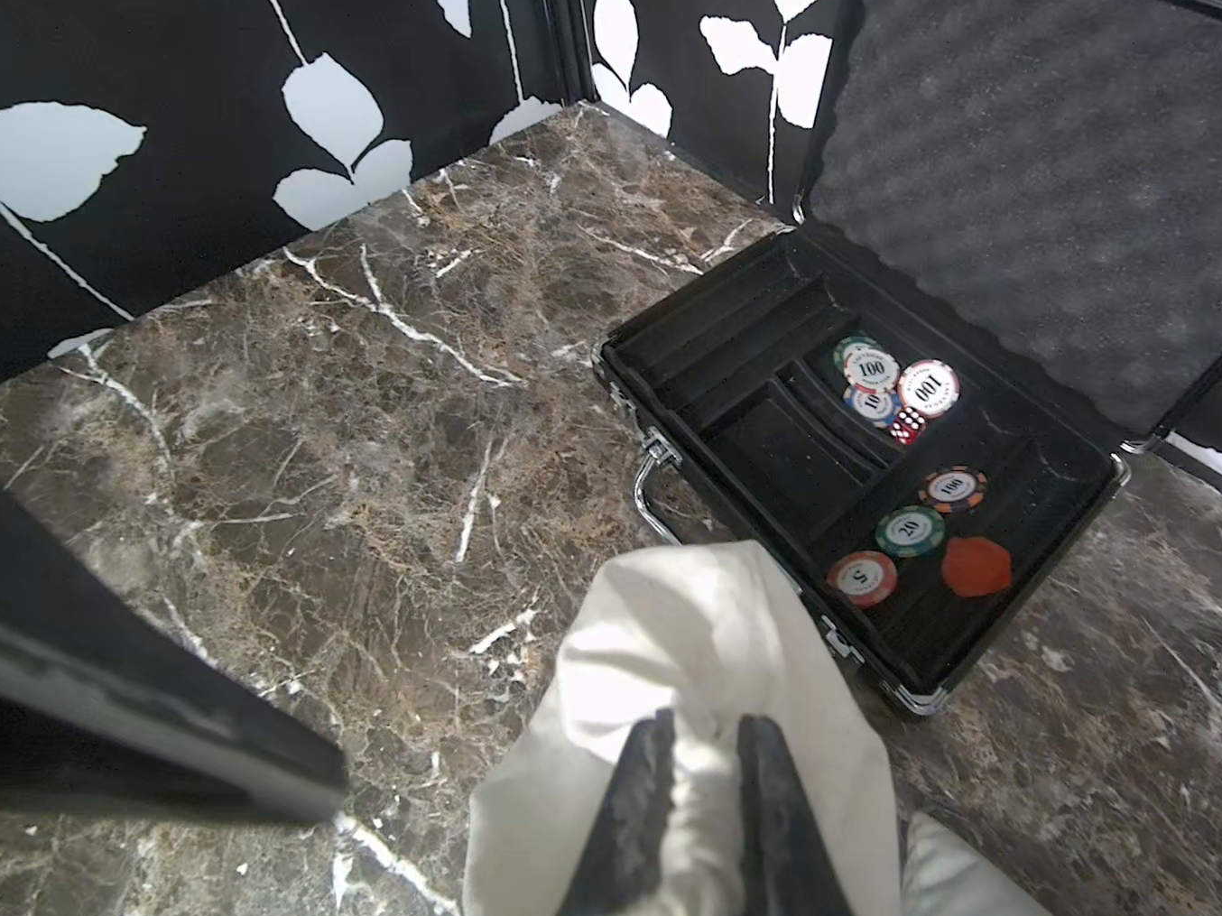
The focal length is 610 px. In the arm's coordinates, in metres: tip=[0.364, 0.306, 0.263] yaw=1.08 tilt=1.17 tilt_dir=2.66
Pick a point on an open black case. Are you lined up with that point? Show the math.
Open black case: pixel (1103, 166)
Spot straight below the gripper: (700, 742)
Gap right in the picture ≈ 0.217 m
Gap up in the picture ≈ 0.281 m
Picture right, in the arm's axes = (cos(yaw), sin(yaw)) = (cos(1.08), sin(1.08)) = (0.471, 0.882)
Picture up, in the arm's axes = (-sin(yaw), cos(yaw)) = (-0.882, 0.471)
Move = gap right × picture right + gap up × picture up = 0.217 × (0.471, 0.882) + 0.281 × (-0.882, 0.471) = (-0.146, 0.324) m
Target = tip + move = (0.364, 0.306) + (-0.146, 0.324) = (0.218, 0.630) m
Distance to move = √((-0.146)² + 0.324²) = 0.355 m
Lined up (within 0.02 m)? 0.355 ≥ 0.02, so no
